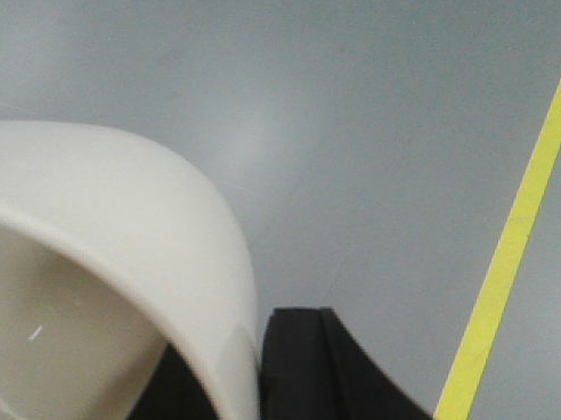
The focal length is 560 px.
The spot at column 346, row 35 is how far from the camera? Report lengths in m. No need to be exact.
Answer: 1.6 m
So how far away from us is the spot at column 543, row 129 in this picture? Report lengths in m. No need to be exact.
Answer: 1.4 m
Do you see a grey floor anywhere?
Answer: yes
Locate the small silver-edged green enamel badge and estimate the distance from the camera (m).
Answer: I'd need a view that shows the small silver-edged green enamel badge, and this one doesn't.
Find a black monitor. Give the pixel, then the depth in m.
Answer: I can't see the black monitor here.
